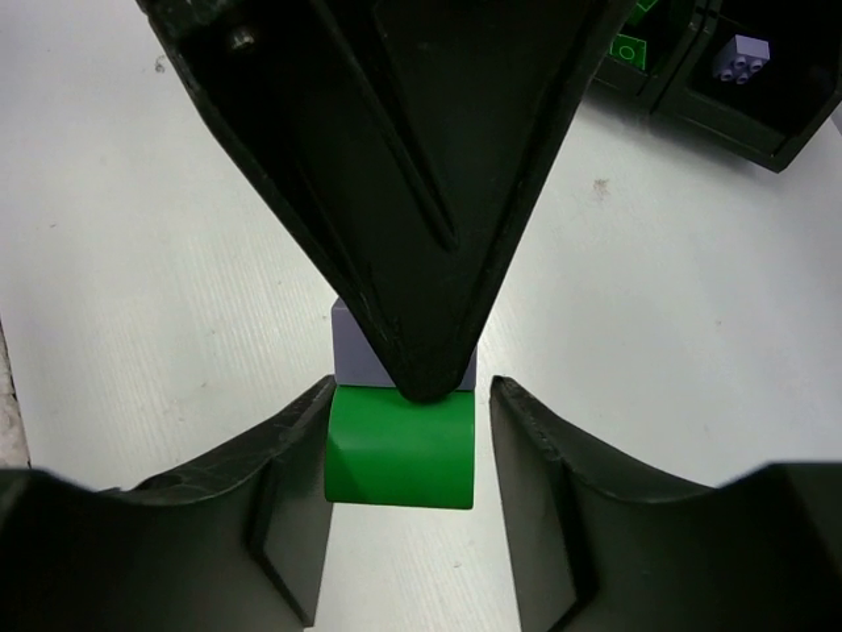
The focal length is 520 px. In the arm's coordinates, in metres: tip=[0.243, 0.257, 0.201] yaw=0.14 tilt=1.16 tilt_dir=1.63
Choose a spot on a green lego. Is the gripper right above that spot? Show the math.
Green lego: at (401, 453)
Spot straight below the gripper: (416, 386)
Error right in the picture: about -0.008 m
Error up in the picture: about -0.020 m
Picture right, in the arm's axes = (cos(yaw), sin(yaw)) = (cos(0.14), sin(0.14)) = (0.990, 0.140)
Picture up, in the arm's axes = (-sin(yaw), cos(yaw)) = (-0.140, 0.990)
Move = error right * picture right + error up * picture up = -0.008 * (0.990, 0.140) + (-0.020) * (-0.140, 0.990) = (-0.005, -0.021) m
Goal = tip + move = (0.243, 0.257) + (-0.005, -0.021) = (0.238, 0.236) m
Length of the move = sqrt((-0.005)^2 + (-0.021)^2) = 0.022 m
Lined up (within 0.02 m)? 0.022 >= 0.02, so no
